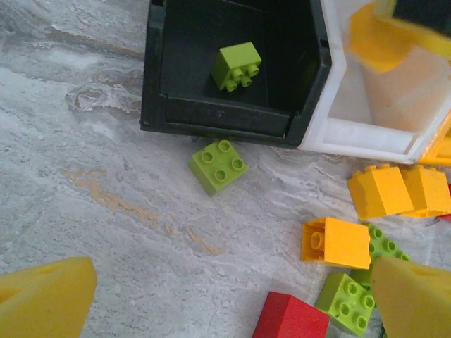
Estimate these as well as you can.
### If the orange-yellow lego near <332, 241> and the lime green lego near <237, 63> swapped places, which one would move rightward in the picture, the orange-yellow lego near <332, 241> or the lime green lego near <237, 63>?
a: the lime green lego b: the orange-yellow lego
a

### If a finger tracing straight across the picture must touch the lime green lego near <237, 63> before the orange-yellow lego near <332, 241>, does it start from the right or left?
a: right b: left
b

